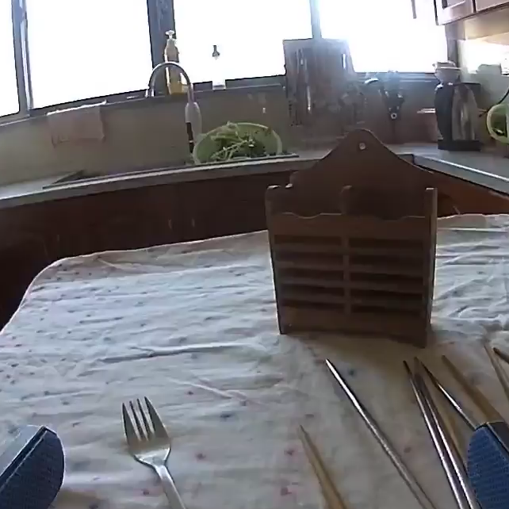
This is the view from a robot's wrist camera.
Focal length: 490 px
Can you estimate how far the thin metal utensil at pixel (424, 500) is from the wooden utensil holder at pixel (354, 221)? No need to be exact. Don't use digits. Twenty-four centimetres.
Please compare the fork at pixel (142, 425) and the wooden utensil holder and say which is nearer to the camera. The fork.
Before the grasp: does the wooden utensil holder fit within a 6.2 centimetres grip aperture? Write 1 for yes and 0 for no. 0
